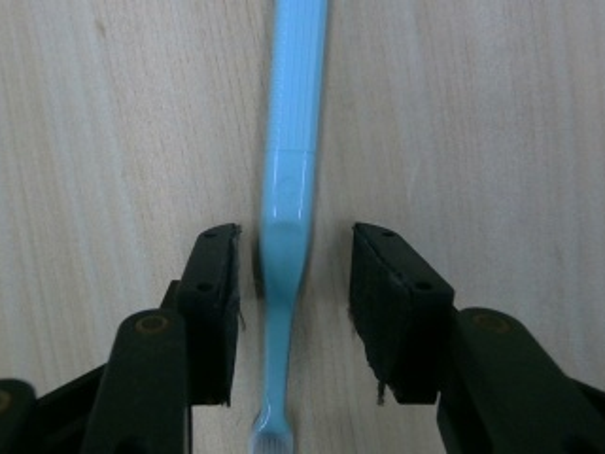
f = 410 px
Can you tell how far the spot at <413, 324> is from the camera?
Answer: I'd estimate 7.0 cm.
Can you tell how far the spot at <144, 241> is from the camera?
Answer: I'd estimate 11.1 cm.
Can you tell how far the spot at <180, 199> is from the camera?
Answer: I'd estimate 11.0 cm.
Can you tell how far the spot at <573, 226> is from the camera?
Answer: I'd estimate 11.6 cm.
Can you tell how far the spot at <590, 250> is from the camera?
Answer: I'd estimate 11.7 cm.
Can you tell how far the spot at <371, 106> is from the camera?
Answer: I'd estimate 11.1 cm.
